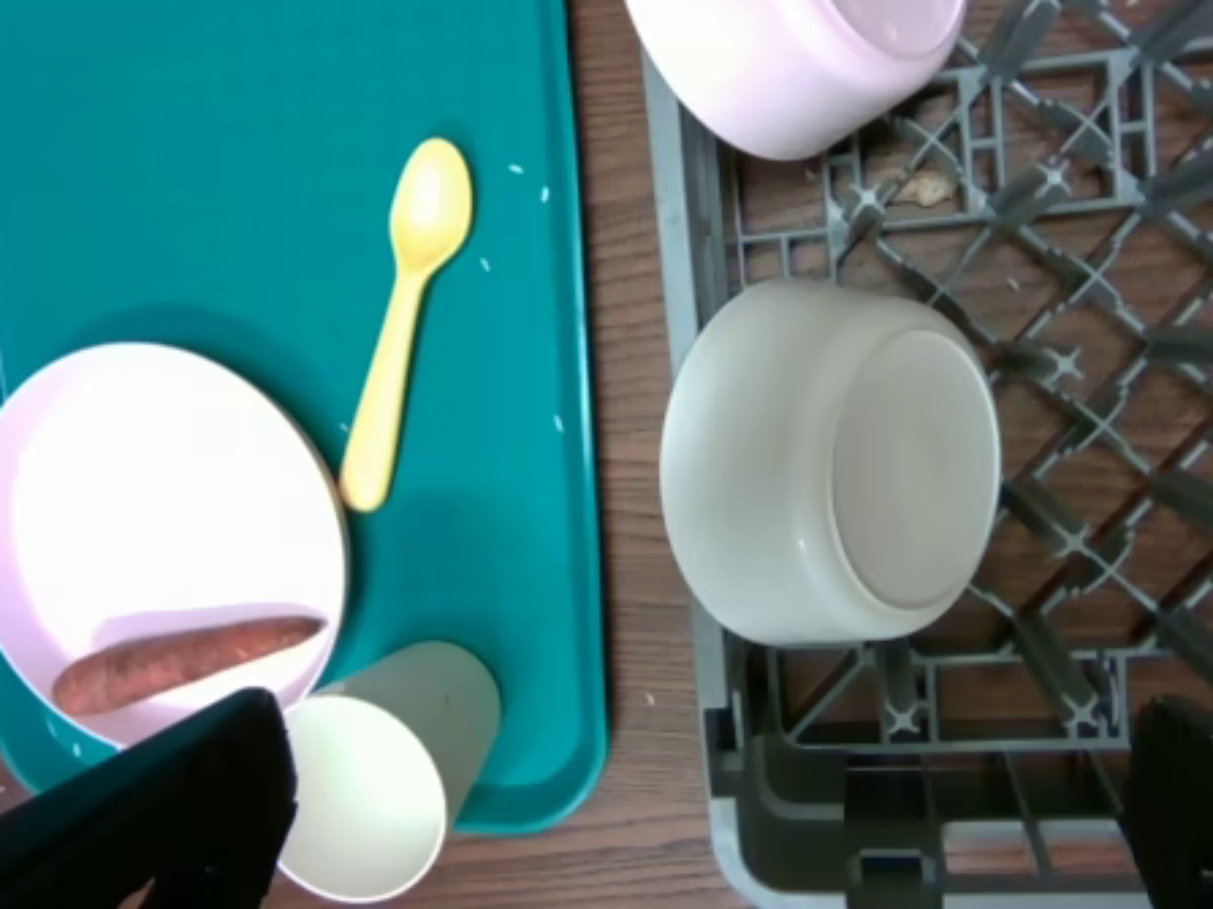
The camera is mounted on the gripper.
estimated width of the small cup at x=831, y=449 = 0.101 meters
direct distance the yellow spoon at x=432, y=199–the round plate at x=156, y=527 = 0.203 meters
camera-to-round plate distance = 0.401 meters
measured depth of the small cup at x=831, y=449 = 0.226 meters
